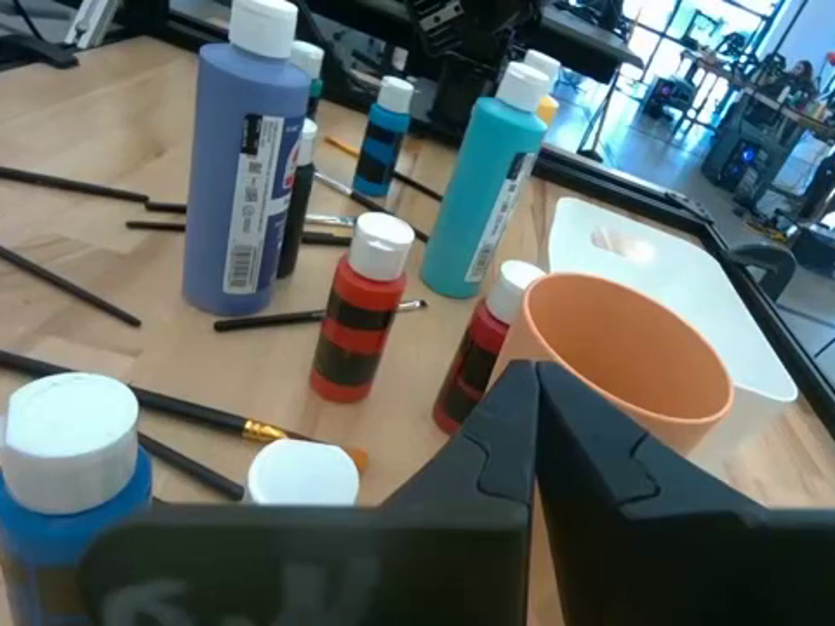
### The orange-brown cup is the destination. Which way should the purple-blue paint bottle at (254, 87) be pushed: left or right?
right

### To bring the orange-brown cup over to the purple-blue paint bottle at (254, 87), does the robot need to move it down or up in the image?
up

### To be at the purple-blue paint bottle at (254, 87), must the white cap at (65, 435) go farther from the camera or closer to it?
farther

### If the red bottle at (371, 280) stays put, which way does the orange-brown cup go to reach it, right or left?
left

### Work out the camera-relative left/right, up/down and forward/back move that takes the white cap at (65, 435) to the spot where the orange-brown cup at (590, 327) is. Report lengths in cm.
13.4 to the right, 2.2 up, 9.1 forward

### Hey, can you tell me if the red bottle at (371, 280) is wider than 5 cm?
no

### Okay, so there's the white cap at (65, 435). Is the red bottle at (371, 280) farther from the camera than that, or closer?
farther

### Looking from the red bottle at (371, 280) in the image, is the purple-blue paint bottle at (254, 87) up or down?
up

